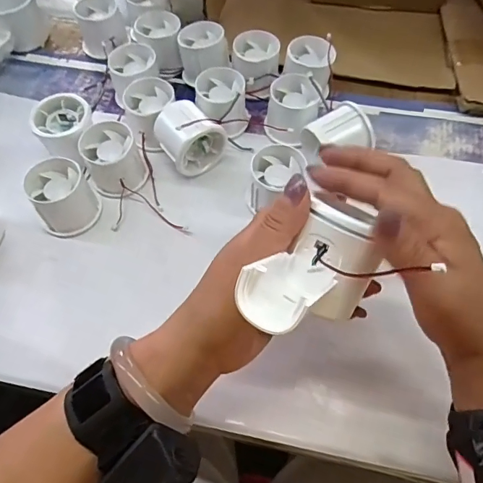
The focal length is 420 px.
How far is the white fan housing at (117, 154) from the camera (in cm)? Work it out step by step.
Edges: (90, 125), (120, 195)
Real size ≈ 7.3 cm
Size in the image = sqrt((120 - 90)^2 + (195 - 125)^2) = 76 px
Distance = focal length * real size / size in the image = 420 * 7.3 / 76 = 40.3 cm
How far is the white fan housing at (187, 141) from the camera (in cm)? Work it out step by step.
Edges: (158, 114), (217, 163)
Real size ≈ 7.4 cm
Size in the image = sqrt((217 - 158)^2 + (163 - 114)^2) = 77 px
Distance = focal length * real size / size in the image = 420 * 7.4 / 77 = 40.4 cm
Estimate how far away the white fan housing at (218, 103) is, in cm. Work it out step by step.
Edges: (228, 67), (228, 137)
Real size ≈ 7.3 cm
Size in the image = 137 - 67 = 70 px
Distance = focal length * real size / size in the image = 420 * 7.3 / 70 = 43.8 cm
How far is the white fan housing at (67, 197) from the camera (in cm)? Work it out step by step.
Edges: (42, 160), (83, 232)
Real size ≈ 7.6 cm
Size in the image = sqrt((83 - 42)^2 + (232 - 160)^2) = 83 px
Distance = focal length * real size / size in the image = 420 * 7.6 / 83 = 38.5 cm
